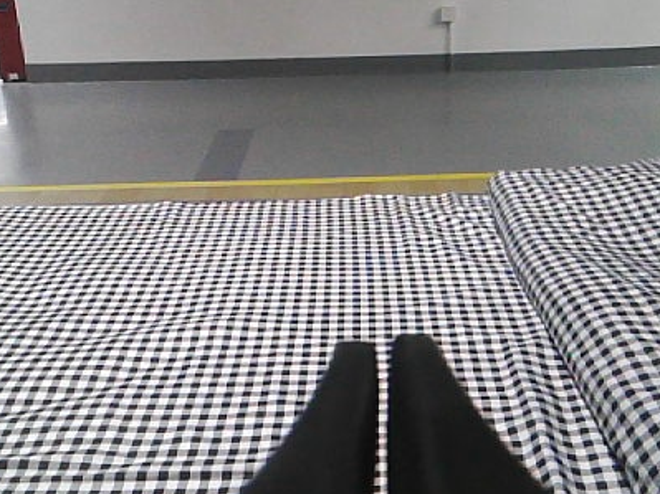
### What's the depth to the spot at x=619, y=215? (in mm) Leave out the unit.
1174

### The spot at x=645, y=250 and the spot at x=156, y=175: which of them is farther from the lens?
spot at x=156, y=175

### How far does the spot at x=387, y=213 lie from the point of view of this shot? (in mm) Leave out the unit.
1403

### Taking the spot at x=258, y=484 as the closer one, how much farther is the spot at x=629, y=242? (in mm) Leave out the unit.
1020

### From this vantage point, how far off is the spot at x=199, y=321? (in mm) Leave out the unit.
1096

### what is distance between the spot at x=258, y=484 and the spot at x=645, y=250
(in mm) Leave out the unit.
1084

